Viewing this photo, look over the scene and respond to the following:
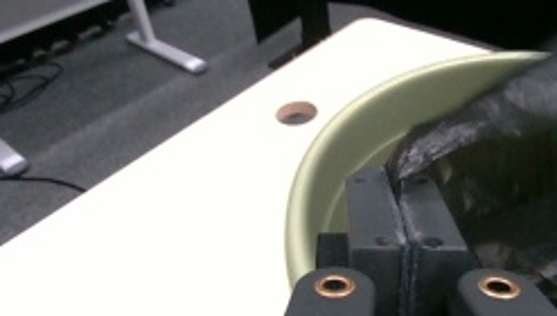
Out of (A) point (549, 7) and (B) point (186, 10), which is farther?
(B) point (186, 10)

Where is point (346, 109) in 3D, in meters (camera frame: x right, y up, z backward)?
(0.032, 0.023, -0.228)

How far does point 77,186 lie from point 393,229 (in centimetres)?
164.2

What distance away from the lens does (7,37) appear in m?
1.940

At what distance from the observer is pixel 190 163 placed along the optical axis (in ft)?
1.734

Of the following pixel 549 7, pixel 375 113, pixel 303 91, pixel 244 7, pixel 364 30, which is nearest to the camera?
pixel 375 113

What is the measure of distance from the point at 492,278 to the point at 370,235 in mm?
22

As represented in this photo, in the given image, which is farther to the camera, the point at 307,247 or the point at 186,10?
the point at 186,10

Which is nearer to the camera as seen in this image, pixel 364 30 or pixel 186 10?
pixel 364 30

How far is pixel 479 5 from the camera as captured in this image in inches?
57.53

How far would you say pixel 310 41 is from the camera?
1.915m

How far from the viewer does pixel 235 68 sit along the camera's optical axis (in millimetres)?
2020

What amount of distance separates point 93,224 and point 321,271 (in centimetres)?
44.2

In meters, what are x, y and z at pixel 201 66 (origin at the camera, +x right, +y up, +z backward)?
(-0.297, 0.364, -2.030)

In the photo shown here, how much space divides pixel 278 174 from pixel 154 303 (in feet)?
0.554

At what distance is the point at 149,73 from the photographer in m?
2.077

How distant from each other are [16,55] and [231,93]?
102.7 centimetres

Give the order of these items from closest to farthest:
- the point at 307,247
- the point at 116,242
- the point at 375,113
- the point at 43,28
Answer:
1. the point at 307,247
2. the point at 375,113
3. the point at 116,242
4. the point at 43,28

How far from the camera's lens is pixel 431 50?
64.0cm

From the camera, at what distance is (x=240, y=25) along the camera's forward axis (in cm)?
232.0

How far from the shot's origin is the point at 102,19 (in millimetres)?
2462

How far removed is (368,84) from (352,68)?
42mm

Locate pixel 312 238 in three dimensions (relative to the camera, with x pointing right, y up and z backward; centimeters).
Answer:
(1.4, -3.2, -19.4)
